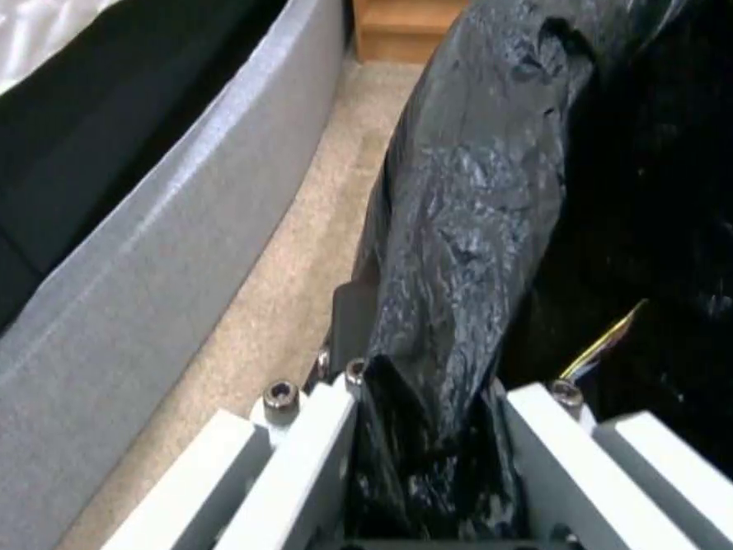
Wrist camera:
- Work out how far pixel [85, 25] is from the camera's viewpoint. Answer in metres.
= 0.347
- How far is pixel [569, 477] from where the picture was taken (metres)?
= 0.068
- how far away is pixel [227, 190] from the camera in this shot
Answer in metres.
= 0.525
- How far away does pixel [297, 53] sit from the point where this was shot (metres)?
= 0.630
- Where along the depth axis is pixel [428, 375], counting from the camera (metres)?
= 0.093
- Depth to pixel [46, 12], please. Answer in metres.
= 0.305
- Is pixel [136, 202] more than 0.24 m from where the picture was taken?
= Yes.
